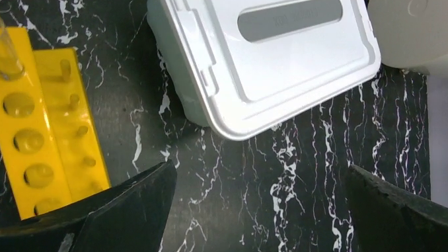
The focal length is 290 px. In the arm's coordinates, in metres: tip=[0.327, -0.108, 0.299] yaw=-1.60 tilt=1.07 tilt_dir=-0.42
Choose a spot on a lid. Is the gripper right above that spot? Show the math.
Lid: pixel (272, 27)
Spot straight below the gripper: (142, 155)
Error right in the image ≈ 0.100 m
Error up in the image ≈ 0.143 m
Image right, in the arm's axes = (cos(yaw), sin(yaw)) = (cos(-1.60), sin(-1.60)) = (-0.029, -1.000)
Image up, in the arm's axes = (-sin(yaw), cos(yaw)) = (1.000, -0.029)
Move = error right · image right + error up · image up = 0.100 · (-0.029, -1.000) + 0.143 · (1.000, -0.029) = (0.140, -0.104) m
New position = tip + move = (0.327, -0.108) + (0.140, -0.104) = (0.467, -0.212) m
Length of the move = √(0.140² + (-0.104)²) = 0.174 m
Lined up (within 0.02 m)? 0.174 ≥ 0.02, so no
